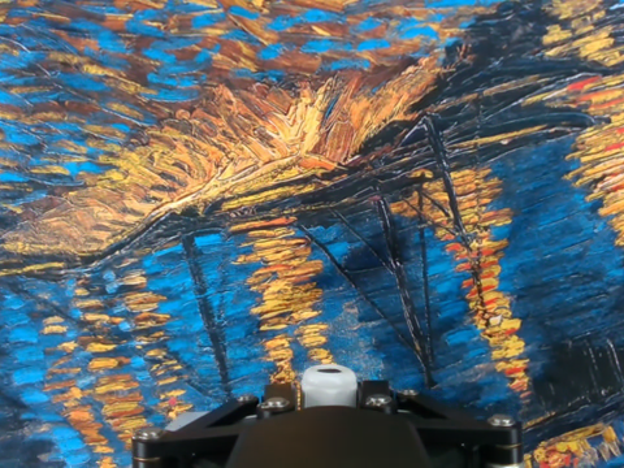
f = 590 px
A string stretched from the spot at pixel (510,90) to the spot at pixel (229,139) would measure 24.9 centimeters.
Measured point to point, the spot at pixel (50,410) and the spot at pixel (200,358) are 14.5 centimeters apart.
The distance from the camera to the spot at pixel (50,410) comes out to 53.9 centimeters.
The real-world distance between the spot at pixel (215,64) and the spot at pixel (333,129) is approximately 11.6 centimeters.
The depth of the spot at pixel (200,358) is 53.1 centimeters.
